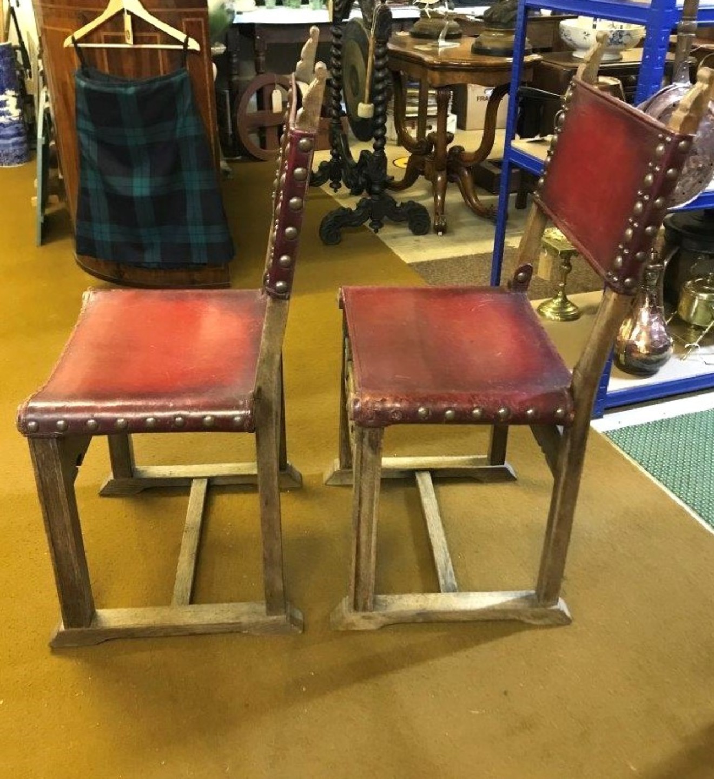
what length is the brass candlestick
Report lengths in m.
0.2 metres
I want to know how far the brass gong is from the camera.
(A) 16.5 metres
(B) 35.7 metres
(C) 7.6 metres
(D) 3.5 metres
(D) 3.5 metres
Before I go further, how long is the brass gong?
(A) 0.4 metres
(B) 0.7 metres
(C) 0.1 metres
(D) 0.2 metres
(A) 0.4 metres
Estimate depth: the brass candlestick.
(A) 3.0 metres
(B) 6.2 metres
(A) 3.0 metres
